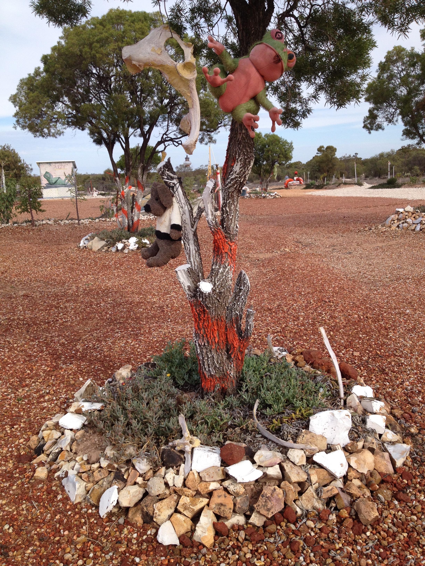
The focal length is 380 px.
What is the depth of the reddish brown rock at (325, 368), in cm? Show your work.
Edges: (312, 363), (336, 375)
True size ≈ 24.2 cm
Size in pixels = √((336 − 312)² + (375 − 363)²) = 27 px
Distance from the camera = focal length × true size / size in pixels = 380 × 24.2 / 27 = 340.6 cm
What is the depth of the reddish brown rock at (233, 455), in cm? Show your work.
Edges: (219, 454), (244, 454)
True size ≈ 15.4 cm
Size in pixels = 244 − 219 = 25 px
Distance from the camera = focal length × true size / size in pixels = 380 × 15.4 / 25 = 234.1 cm
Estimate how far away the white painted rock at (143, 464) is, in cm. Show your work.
Edges: (135, 457), (145, 472)
True size ≈ 11.3 cm
Size in pixels = √((145 − 135)² + (472 − 457)²) = 18 px
Distance from the camera = focal length × true size / size in pixels = 380 × 11.3 / 18 = 238.6 cm
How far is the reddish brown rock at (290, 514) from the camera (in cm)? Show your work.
Edges: (284, 509), (295, 520)
True size ≈ 8.9 cm
Size in pixels = √((295 − 284)² + (520 − 509)²) = 16 px
Distance from the camera = focal length × true size / size in pixels = 380 × 8.9 / 16 = 211.4 cm
